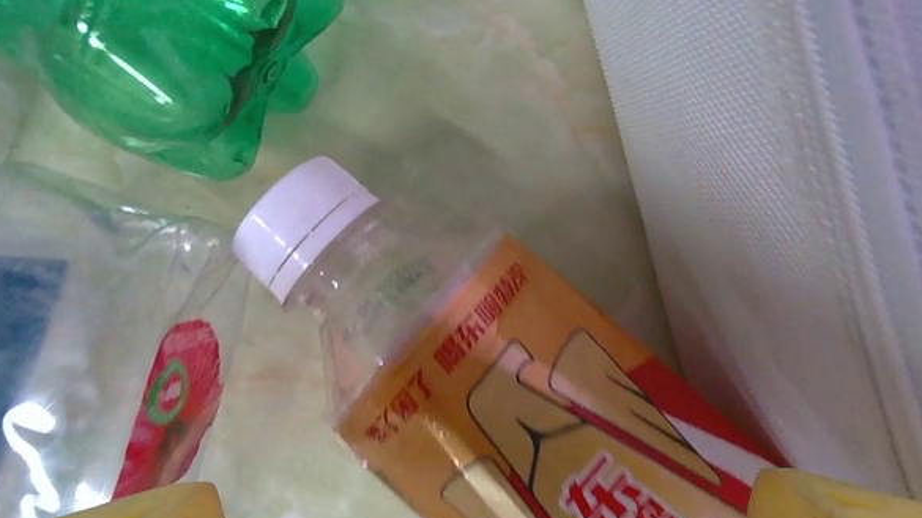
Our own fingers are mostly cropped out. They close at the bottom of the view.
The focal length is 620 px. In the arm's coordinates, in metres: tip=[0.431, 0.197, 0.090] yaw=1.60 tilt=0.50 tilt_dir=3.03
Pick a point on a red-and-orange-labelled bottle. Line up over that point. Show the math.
Red-and-orange-labelled bottle: at (549, 438)
Spot straight below the gripper: (478, 476)
Gap right in the picture ≈ 0.013 m
Gap up in the picture ≈ 0.007 m
Picture right, in the arm's axes = (cos(yaw), sin(yaw)) = (cos(1.60), sin(1.60)) = (-0.029, 1.000)
Picture up, in the arm's axes = (-sin(yaw), cos(yaw)) = (-1.000, -0.029)
Move = gap right × picture right + gap up × picture up = 0.013 × (-0.029, 1.000) + 0.007 × (-1.000, -0.029) = (-0.007, 0.013) m
Target = tip + move = (0.431, 0.197) + (-0.007, 0.013) = (0.424, 0.210) m
Length of the move = √((-0.007)² + 0.013²) = 0.015 m
Lined up before the move (within 0.02 m)? 0.015 < 0.02, so yes
